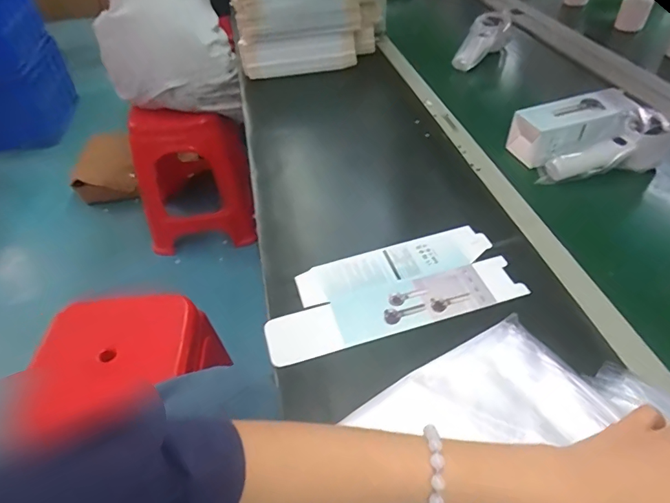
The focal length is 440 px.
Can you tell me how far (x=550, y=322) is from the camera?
1.608 feet

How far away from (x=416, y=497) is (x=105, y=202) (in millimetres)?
1745

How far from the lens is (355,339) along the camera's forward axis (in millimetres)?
439

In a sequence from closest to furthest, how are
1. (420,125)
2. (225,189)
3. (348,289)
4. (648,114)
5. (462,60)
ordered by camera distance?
(348,289) < (648,114) < (420,125) < (462,60) < (225,189)

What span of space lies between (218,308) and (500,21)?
3.874ft

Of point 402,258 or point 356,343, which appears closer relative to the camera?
point 356,343

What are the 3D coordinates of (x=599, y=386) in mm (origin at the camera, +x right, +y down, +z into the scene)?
(227, 116, 381)

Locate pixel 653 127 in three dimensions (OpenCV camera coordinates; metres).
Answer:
(0.400, -0.156, 0.565)

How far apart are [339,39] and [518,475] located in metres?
0.800

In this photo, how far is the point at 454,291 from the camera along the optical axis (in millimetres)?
469

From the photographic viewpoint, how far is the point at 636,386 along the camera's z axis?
37.4cm

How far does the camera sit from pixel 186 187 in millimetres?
1640

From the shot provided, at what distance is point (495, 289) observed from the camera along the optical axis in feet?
1.534

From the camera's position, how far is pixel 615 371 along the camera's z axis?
0.387m

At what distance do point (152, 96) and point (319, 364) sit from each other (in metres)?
1.048

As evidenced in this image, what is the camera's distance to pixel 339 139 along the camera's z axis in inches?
28.89

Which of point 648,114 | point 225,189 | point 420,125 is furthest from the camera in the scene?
point 225,189

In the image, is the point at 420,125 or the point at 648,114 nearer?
the point at 648,114

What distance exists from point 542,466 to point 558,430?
0.240 ft

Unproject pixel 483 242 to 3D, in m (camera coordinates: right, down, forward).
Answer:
(0.172, -0.010, 0.518)

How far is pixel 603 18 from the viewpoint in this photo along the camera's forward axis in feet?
3.469

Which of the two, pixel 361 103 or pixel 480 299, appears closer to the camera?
pixel 480 299

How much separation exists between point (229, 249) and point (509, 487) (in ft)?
4.325
